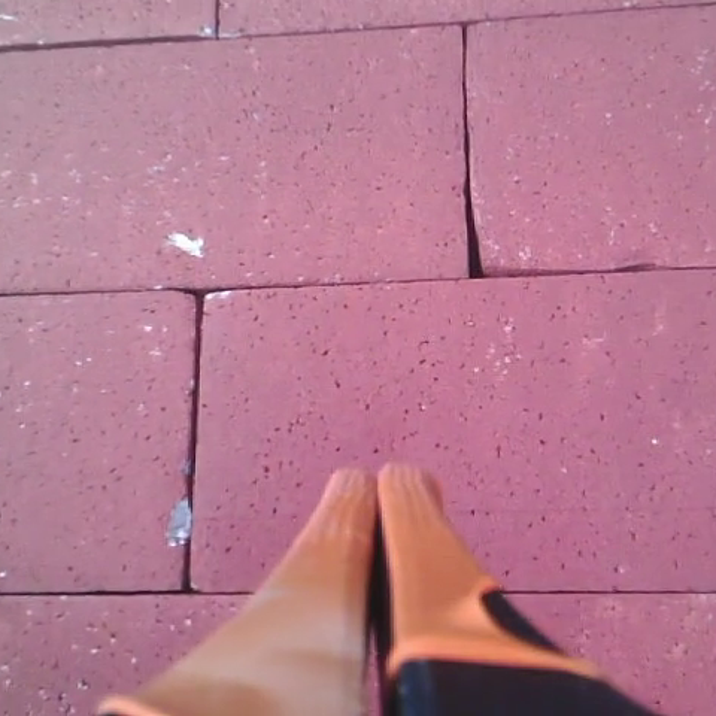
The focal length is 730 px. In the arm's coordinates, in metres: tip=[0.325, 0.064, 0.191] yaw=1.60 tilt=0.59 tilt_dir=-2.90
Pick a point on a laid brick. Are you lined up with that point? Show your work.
Laid brick: at (619, 428)
Where the gripper would land: (432, 503)
Error right in the image ≈ 0.070 m
Error up in the image ≈ 0.029 m
Image right, in the arm's axes = (cos(yaw), sin(yaw)) = (cos(1.60), sin(1.60)) = (-0.029, 1.000)
Image up, in the arm's axes = (-sin(yaw), cos(yaw)) = (-1.000, -0.029)
Move = error right * image right + error up * image up = 0.070 * (-0.029, 1.000) + 0.029 * (-1.000, -0.029) = (-0.031, 0.069) m
Goal = tip + move = (0.325, 0.064) + (-0.031, 0.069) = (0.294, 0.133) m
Length of the move = sqrt((-0.031)^2 + 0.069^2) = 0.076 m
Lined up (within 0.02 m)? 0.076 >= 0.02, so no
